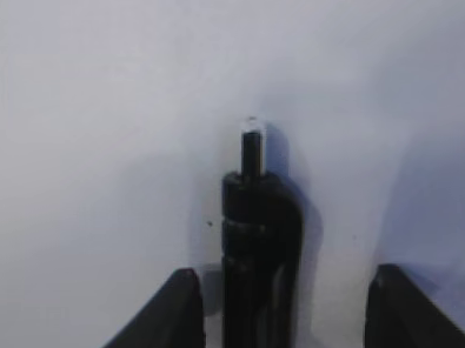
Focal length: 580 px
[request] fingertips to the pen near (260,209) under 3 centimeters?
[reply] Yes
